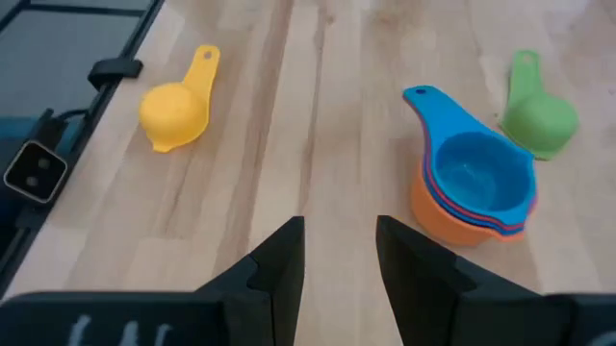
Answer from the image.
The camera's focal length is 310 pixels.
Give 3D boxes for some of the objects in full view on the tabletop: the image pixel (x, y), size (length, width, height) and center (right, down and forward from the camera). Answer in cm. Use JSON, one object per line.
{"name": "yellow measuring cup", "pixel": [172, 115], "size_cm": [13.7, 5.3, 3.5], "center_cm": [-11.9, -8.5, 32.1]}

